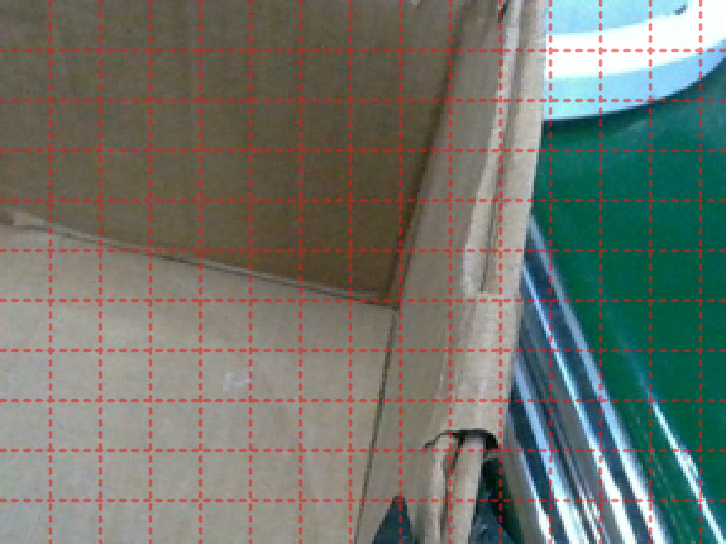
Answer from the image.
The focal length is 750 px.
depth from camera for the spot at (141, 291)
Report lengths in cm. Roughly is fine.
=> 32cm
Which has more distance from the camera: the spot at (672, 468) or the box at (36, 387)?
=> the spot at (672, 468)
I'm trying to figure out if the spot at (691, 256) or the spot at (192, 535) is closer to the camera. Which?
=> the spot at (192, 535)
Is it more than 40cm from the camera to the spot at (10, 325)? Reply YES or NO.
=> NO
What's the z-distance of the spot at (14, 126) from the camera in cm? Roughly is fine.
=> 29cm
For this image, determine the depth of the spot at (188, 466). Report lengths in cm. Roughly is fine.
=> 28cm
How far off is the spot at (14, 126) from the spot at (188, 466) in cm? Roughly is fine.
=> 14cm
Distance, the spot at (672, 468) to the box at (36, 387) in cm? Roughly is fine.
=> 28cm
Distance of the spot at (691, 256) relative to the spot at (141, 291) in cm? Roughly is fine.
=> 31cm
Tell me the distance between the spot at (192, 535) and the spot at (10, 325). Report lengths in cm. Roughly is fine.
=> 12cm
